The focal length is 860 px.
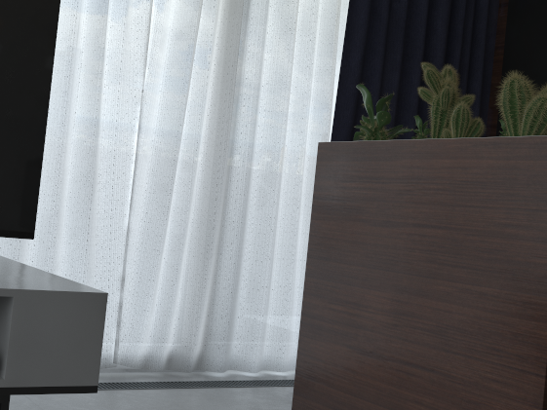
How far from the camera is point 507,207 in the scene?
227 cm

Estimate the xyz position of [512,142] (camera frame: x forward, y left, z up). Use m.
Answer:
(2.27, -0.62, 0.16)

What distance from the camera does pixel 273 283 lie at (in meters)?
3.83

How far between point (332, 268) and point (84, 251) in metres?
1.00

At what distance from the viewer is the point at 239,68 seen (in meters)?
3.60

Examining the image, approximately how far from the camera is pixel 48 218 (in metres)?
3.22

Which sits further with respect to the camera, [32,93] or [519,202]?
[519,202]

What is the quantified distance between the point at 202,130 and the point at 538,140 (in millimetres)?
1700

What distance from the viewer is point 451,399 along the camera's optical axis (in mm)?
2371

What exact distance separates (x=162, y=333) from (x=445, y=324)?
1437 millimetres

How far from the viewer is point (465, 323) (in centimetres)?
235

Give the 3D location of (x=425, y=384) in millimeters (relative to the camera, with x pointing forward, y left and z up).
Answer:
(2457, -428, -505)

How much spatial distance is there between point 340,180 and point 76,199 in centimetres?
106

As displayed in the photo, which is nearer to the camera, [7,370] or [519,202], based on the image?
[7,370]

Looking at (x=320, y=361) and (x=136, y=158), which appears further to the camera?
(x=136, y=158)

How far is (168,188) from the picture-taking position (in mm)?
3444

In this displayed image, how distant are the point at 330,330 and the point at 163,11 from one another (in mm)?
1470

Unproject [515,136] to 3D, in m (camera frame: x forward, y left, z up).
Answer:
(2.27, -0.63, 0.18)

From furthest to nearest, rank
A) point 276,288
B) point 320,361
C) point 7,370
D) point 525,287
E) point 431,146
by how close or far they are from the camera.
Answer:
point 276,288 > point 320,361 > point 431,146 > point 525,287 > point 7,370

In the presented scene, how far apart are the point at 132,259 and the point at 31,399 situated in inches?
29.5

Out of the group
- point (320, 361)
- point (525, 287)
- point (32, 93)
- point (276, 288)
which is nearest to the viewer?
point (32, 93)

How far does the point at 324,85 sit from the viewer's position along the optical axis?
3.88 m

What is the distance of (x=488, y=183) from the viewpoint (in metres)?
2.33
